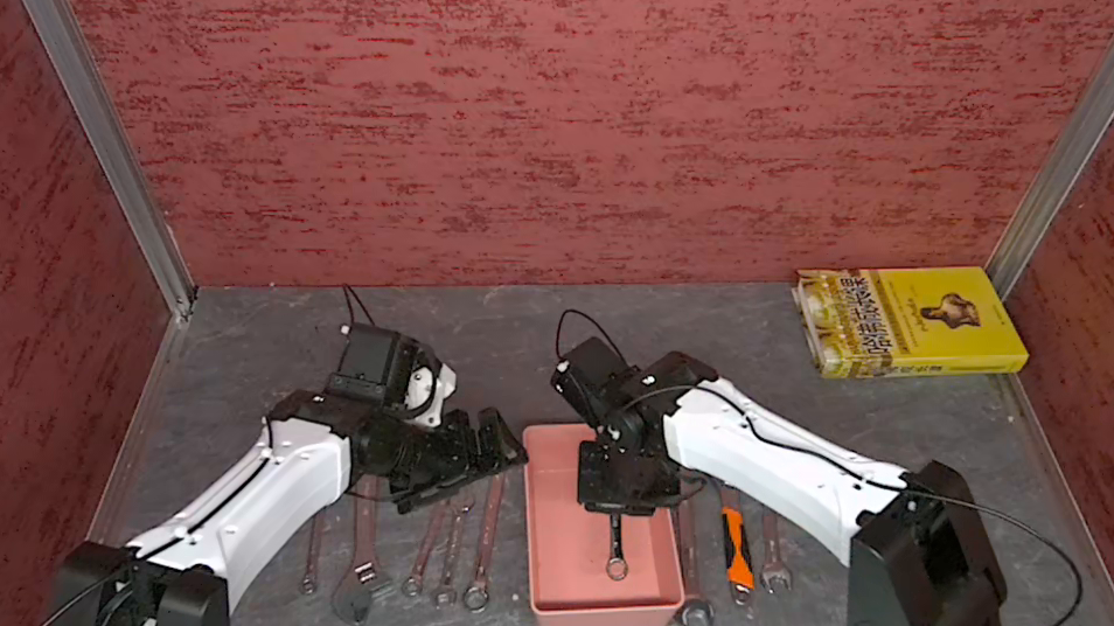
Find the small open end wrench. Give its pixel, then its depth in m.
(445, 593), 0.935 m
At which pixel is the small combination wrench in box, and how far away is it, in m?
(310, 585), 0.943 m
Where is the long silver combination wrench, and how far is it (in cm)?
(695, 605), 92.8 cm
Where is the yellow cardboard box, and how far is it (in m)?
(945, 319), 1.167 m
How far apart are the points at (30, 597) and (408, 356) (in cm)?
53.7
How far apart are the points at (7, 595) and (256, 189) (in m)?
0.564
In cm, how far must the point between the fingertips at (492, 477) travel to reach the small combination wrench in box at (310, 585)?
24.8
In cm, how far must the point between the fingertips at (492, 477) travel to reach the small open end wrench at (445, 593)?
15.1
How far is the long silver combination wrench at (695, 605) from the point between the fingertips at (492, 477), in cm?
26.7
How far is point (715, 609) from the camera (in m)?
0.929
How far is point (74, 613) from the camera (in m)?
0.445
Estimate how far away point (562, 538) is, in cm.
97.6
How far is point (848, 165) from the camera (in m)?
1.105
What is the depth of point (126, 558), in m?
0.479
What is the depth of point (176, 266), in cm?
121.3
